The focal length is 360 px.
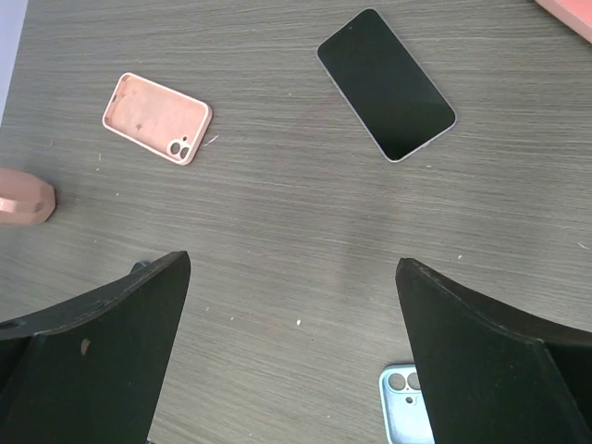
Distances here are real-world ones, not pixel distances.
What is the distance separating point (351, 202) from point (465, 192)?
0.11 meters

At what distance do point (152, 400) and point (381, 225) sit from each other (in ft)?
0.93

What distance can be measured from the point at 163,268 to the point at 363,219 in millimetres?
268

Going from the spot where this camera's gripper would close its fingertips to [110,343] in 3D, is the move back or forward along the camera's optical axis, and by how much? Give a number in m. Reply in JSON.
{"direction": "back", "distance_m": 0.060}

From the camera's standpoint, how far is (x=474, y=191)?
0.33 m

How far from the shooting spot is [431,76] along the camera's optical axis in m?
0.36

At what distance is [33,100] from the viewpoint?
572mm

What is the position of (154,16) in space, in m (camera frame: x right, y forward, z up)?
(-0.198, 0.497, 0.285)

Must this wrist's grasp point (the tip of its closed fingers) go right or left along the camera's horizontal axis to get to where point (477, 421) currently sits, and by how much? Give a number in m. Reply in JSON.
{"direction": "right", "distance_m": 0.045}

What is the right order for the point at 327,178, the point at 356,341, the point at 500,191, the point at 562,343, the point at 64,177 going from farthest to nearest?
the point at 64,177
the point at 327,178
the point at 356,341
the point at 500,191
the point at 562,343

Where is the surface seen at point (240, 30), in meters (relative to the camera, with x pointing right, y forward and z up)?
(-0.070, 0.443, 0.235)

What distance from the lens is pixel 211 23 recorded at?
46.1 centimetres

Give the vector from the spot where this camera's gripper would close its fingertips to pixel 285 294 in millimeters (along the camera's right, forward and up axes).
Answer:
(-10, 240, -60)

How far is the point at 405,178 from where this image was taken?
35.7 cm

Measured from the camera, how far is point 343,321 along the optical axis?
364 mm

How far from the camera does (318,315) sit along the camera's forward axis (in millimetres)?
374

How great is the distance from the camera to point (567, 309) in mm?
299

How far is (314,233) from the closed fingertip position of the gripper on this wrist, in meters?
0.24

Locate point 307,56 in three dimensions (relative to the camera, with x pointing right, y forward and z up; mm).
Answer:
(11, 408, 186)

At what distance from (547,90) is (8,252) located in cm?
73.2

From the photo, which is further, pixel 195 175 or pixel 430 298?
pixel 195 175

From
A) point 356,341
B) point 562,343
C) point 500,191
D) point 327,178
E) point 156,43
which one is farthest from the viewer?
point 156,43

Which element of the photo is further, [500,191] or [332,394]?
[332,394]

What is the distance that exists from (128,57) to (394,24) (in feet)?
1.20

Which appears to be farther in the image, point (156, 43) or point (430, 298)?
point (156, 43)

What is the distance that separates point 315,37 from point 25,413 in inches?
16.71

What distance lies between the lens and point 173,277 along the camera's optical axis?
134 mm
